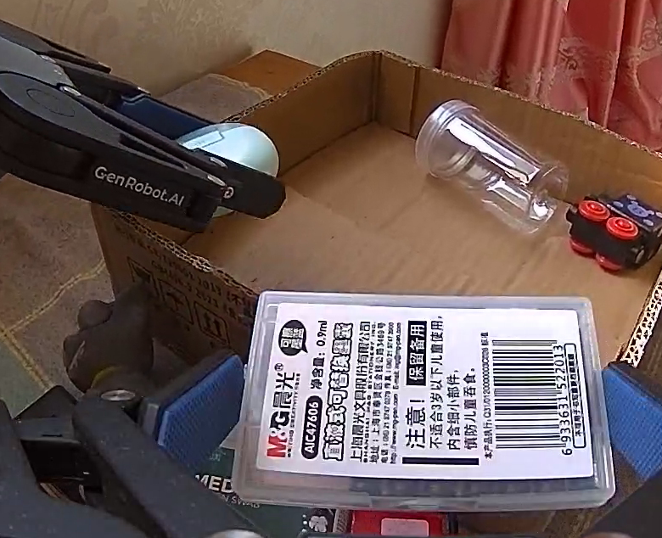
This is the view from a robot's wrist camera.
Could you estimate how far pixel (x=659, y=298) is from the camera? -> Roughly 252 millimetres
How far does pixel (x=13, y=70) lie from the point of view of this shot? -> Roughly 174 millimetres
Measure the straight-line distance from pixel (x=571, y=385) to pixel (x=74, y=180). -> Roughly 149 millimetres
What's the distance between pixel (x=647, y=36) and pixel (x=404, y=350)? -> Roughly 1203 millimetres
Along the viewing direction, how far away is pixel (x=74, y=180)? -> Roughly 180 millimetres
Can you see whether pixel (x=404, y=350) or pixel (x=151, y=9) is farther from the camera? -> Pixel (x=151, y=9)
